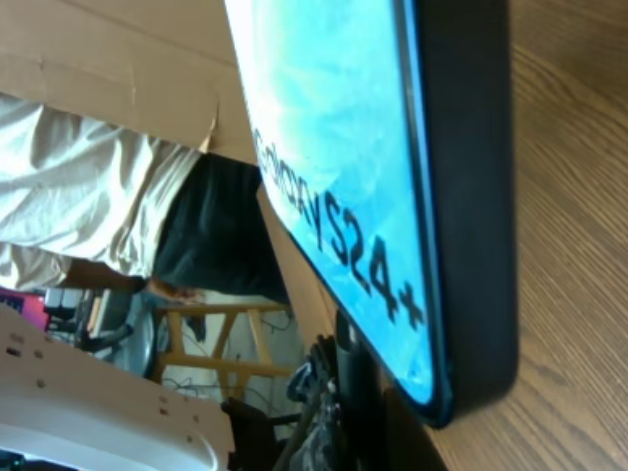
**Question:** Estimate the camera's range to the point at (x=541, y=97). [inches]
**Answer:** ~15.1 inches

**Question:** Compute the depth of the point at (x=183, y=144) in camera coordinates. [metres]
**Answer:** ~0.817 metres

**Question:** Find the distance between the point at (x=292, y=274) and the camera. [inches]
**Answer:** ~28.7 inches

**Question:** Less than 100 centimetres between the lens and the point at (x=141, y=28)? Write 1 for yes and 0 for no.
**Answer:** 1

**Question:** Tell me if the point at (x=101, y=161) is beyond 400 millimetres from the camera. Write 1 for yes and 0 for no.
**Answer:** 1

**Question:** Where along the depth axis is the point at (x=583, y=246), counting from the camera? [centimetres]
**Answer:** ~33.0 centimetres

